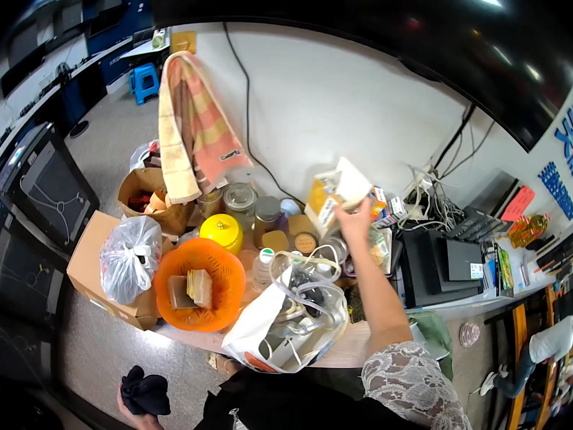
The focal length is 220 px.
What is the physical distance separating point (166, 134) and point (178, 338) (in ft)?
1.820

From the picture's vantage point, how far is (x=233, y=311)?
1.679 ft

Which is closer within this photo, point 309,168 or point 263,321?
point 263,321

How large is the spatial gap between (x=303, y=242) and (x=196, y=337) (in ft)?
1.373

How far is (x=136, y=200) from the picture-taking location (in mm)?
618

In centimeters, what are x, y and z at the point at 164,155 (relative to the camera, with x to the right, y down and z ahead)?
(-29.1, -14.4, 45.5)

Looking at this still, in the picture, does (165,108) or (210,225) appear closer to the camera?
(165,108)

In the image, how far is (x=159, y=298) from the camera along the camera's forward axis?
458 mm

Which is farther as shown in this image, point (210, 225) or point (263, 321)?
point (210, 225)

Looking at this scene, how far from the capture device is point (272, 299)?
0.427 meters

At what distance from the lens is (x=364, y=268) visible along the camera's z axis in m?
0.433

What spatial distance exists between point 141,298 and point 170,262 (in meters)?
0.135

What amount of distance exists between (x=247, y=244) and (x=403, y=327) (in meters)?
0.515

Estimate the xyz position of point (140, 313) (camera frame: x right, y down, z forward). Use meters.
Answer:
(-0.389, 0.257, 0.446)

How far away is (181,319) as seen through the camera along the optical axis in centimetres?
46.6

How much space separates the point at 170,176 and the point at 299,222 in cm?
37.3

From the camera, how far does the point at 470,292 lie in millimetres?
540

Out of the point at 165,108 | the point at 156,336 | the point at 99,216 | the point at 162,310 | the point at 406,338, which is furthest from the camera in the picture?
the point at 156,336

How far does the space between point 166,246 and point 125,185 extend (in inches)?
10.68

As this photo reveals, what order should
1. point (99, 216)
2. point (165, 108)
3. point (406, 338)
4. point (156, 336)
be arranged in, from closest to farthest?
point (406, 338), point (165, 108), point (99, 216), point (156, 336)

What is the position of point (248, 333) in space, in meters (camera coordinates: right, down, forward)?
(-0.074, 0.226, 0.377)

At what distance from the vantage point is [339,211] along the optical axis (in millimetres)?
489

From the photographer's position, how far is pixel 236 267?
557 millimetres
